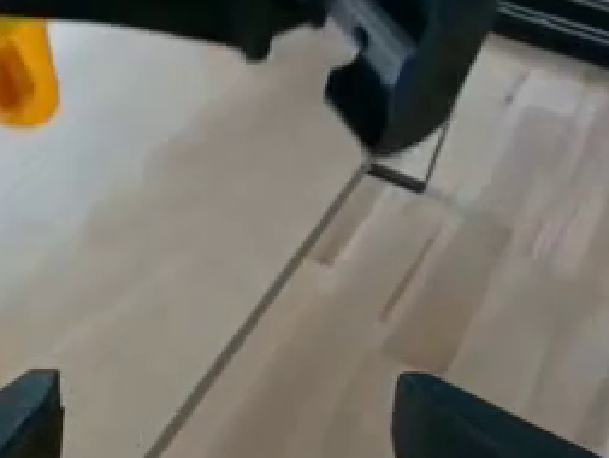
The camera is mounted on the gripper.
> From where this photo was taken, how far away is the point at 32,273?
11.3 inches.
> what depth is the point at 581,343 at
19.5 inches.
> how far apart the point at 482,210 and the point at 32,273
14.2 inches.
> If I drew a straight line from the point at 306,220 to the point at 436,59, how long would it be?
5.1 inches.
